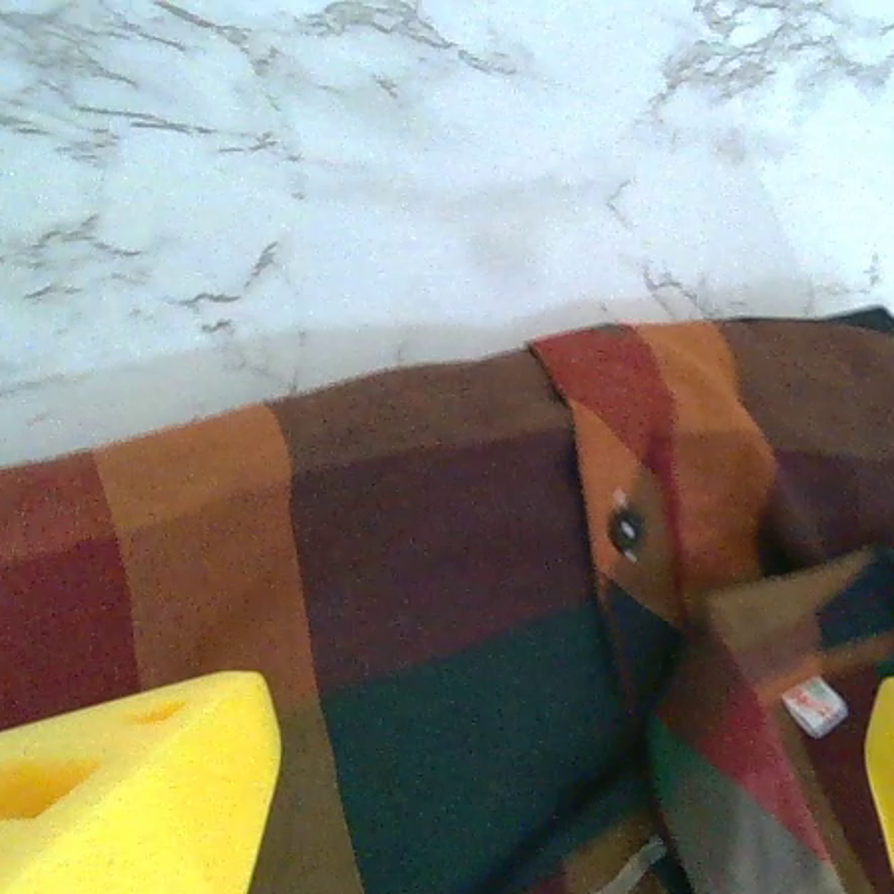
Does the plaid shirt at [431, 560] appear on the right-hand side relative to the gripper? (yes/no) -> No
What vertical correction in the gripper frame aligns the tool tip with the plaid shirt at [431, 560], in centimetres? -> Shift 3.5 centimetres down.
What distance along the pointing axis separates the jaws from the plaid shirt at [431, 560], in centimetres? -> 8.0 centimetres in the pointing direction.
